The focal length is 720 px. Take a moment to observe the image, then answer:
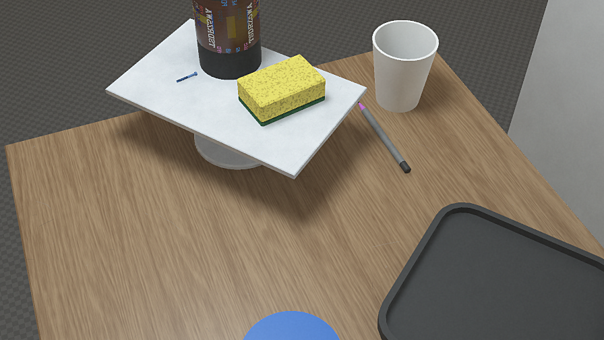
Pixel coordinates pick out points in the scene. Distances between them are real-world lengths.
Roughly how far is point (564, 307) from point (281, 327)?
29.1 centimetres

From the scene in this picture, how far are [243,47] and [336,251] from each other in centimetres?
25.5

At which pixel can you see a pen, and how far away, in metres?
(385, 139), 0.894 metres

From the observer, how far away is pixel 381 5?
236.7 centimetres

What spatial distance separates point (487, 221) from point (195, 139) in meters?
0.363

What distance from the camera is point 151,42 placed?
222.5 centimetres

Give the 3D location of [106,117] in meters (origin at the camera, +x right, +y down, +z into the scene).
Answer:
(-0.543, -0.147, 1.997)

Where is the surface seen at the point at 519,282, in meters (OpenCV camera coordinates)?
(0.229, 0.118, 0.759)

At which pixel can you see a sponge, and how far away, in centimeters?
[281,90], 79.6 centimeters

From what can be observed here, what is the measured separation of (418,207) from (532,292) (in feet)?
0.515

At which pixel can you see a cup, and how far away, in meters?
[402,73], 0.879 meters

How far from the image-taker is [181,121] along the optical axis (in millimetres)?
807

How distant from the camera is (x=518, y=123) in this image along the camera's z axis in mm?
1283

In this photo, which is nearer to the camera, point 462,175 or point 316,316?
point 316,316

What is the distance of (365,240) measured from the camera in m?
0.799

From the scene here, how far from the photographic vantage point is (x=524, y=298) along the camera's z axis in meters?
0.746

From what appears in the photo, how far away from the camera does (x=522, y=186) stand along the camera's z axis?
33.64 inches

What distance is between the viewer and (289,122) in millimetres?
808

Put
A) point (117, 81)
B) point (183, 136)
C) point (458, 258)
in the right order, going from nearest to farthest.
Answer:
point (458, 258)
point (117, 81)
point (183, 136)

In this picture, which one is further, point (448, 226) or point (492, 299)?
point (448, 226)
